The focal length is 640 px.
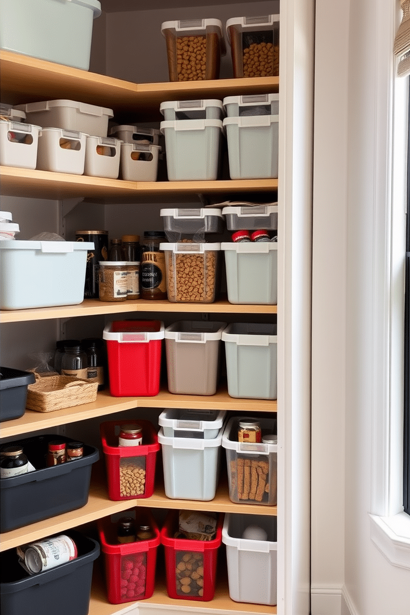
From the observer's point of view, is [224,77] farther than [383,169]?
Yes

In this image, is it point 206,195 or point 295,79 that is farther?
point 206,195

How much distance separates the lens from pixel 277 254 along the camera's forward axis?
2.07 meters

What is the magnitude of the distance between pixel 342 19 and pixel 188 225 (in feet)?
2.98

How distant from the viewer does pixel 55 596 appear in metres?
2.09

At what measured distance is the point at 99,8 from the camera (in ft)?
7.07

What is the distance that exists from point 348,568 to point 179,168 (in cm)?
156

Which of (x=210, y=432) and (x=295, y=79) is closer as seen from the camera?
(x=295, y=79)

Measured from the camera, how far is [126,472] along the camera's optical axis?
2337 mm

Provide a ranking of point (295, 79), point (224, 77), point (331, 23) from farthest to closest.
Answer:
point (224, 77), point (331, 23), point (295, 79)

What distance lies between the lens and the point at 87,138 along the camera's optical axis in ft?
7.18

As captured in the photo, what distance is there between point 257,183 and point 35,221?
958 millimetres

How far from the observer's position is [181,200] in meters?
2.75

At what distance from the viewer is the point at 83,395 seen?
2.24 metres

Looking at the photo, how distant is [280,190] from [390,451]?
873mm

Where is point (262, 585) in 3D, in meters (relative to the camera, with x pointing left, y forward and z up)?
(-0.20, 2.30, -0.98)

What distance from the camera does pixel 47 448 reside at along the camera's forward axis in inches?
92.1

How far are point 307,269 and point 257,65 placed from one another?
763 millimetres

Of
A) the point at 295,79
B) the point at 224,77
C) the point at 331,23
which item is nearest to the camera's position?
the point at 295,79

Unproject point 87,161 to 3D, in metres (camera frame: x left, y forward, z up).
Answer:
(0.41, 2.21, 0.51)

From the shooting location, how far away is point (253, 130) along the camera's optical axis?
222 centimetres

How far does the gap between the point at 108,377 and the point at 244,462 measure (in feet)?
2.35

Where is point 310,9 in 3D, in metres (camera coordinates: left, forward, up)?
(-0.37, 2.21, 1.03)
